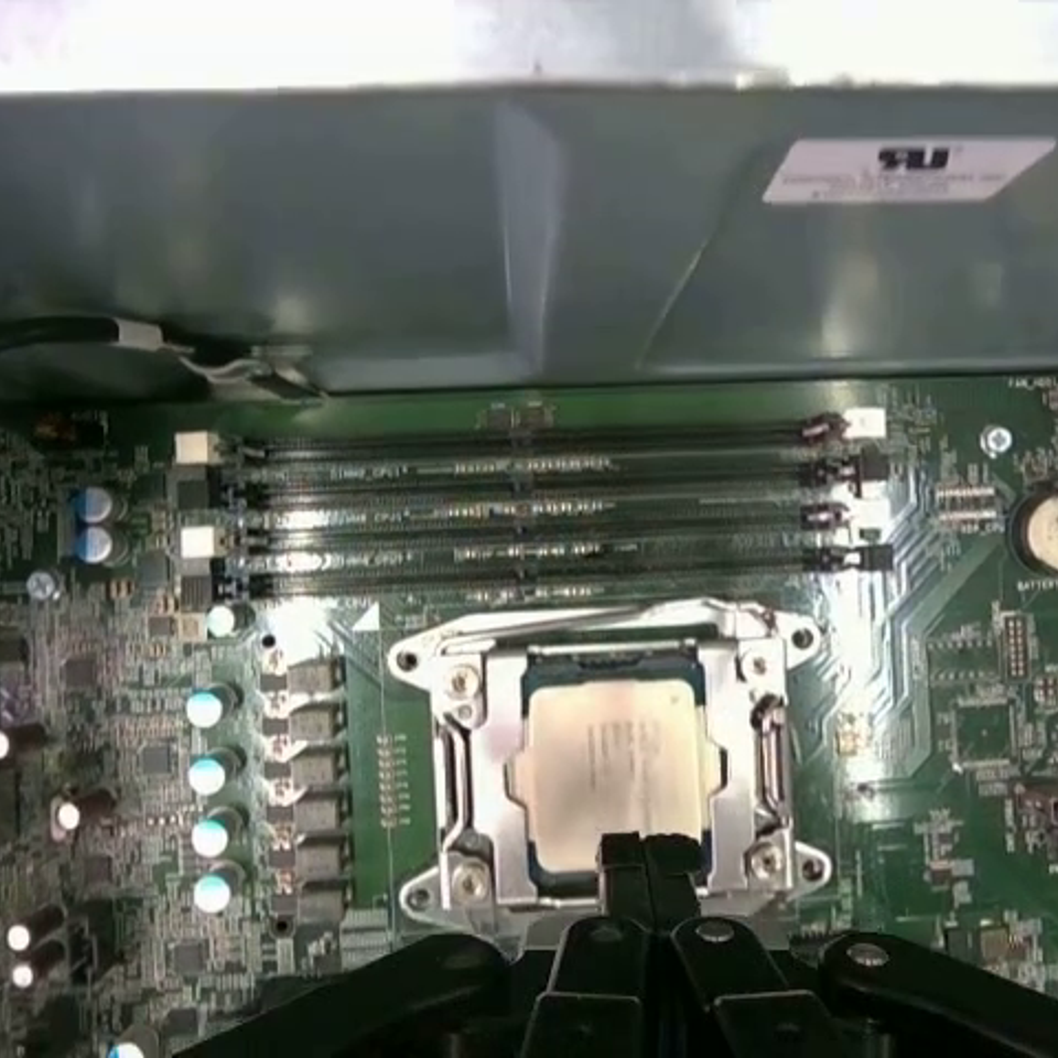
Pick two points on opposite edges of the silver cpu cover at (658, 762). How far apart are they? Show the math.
Real span ≈ 8.3 cm
Edges: (435, 777), (789, 754)
Span in pixels = √((789 - 435)² + (777 - 754)²) = 355 px
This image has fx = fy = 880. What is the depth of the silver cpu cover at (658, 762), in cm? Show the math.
Distance from the camera = focal length × real span / span in pixels = 880 × 8.3 / 355 = 20.6 cm
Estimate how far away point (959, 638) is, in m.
0.21
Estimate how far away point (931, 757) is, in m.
0.21
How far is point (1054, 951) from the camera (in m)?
0.22
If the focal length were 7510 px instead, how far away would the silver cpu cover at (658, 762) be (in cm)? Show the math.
Distance from the camera = focal length × real span / span in pixels = 7510 × 8.3 / 355 = 175.6 cm
